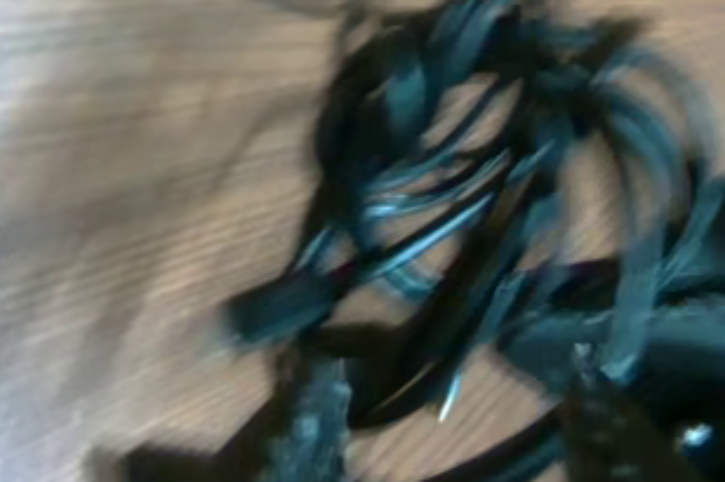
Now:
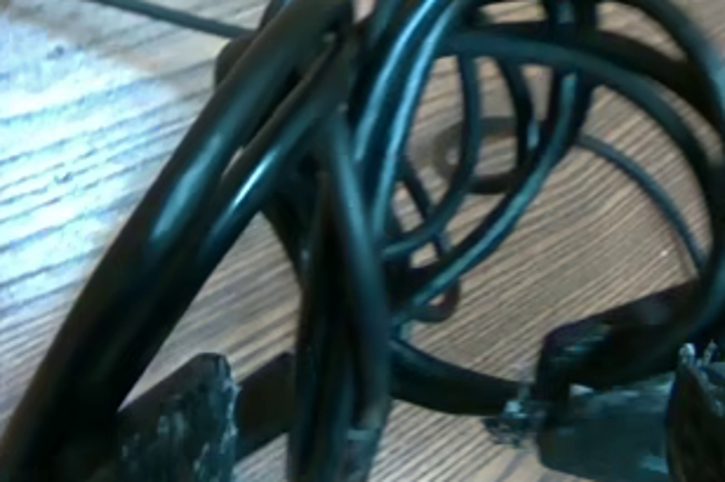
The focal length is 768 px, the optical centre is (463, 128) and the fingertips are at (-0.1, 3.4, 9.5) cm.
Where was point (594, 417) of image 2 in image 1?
[540, 333]
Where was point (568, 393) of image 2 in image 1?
[526, 315]
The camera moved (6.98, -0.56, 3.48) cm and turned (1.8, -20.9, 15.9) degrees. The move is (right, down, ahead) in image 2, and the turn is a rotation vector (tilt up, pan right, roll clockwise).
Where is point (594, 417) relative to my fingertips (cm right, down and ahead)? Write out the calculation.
In image 1: (540, 333)
Lens distortion: small
Corrected for the turn = (540, 333) rotated by (-1.8, 20.9, -15.9) degrees = (915, 312)
Disparity in x = 915 − 594 = 321 px
Pixels from centre = 915 − 463 = 452 px
Depth = (focal length × move right − pixels from centre × move ahead) ÷ disparity = (768 × 6.98 − 452 × 3.48) ÷ 321 = (5360.64 − 1572.96) ÷ 321 = 3787.68 ÷ 321 = 11.8 cm
Right of the camera = (x − centre x) × depth ÷ focal length = (594 − 463) × 11.8 ÷ 768 = 2.0 cm
Down from the camera = (y − centre y) × depth ÷ focal length = (417 − 128) × 11.8 ÷ 768 = 4.4 cm
From the fingertips = (right, down, depth) − fingertips = (2.0, 4.4, 11.8) − (-0.1, 3.4, 9.5) = (2.1, 1.0, 2.3) cm
If I closed now, would that point be between the fingertips? no
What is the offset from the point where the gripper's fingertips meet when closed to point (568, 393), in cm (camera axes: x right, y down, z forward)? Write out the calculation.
In image 1: (526, 315)
Lens distortion: small
Corrected for the turn = (526, 315) rotated by (-1.8, 20.9, -15.9) degrees = (891, 295)
Disparity in x = 891 − 568 = 323 px
Pixels from centre = 891 − 463 = 428 px
Depth = (focal length × move right − pixels from centre × move ahead) ÷ disparity = (768 × 6.98 − 428 × 3.48) ÷ 323 = (5360.64 − 1489.44) ÷ 323 = 3871.2 ÷ 323 = 12.0 cm
Right of the camera = (x − centre x) × depth ÷ focal length = (568 − 463) × 12.0 ÷ 768 = 1.6 cm
Down from the camera = (y − centre y) × depth ÷ focal length = (393 − 128) × 12.0 ÷ 768 = 4.1 cm
From the fingertips = (right, down, depth) − fingertips = (1.6, 4.1, 12.0) − (-0.1, 3.4, 9.5) = (1.7, 0.7, 2.5) cm
If I closed now, would that point be between the fingertips? no
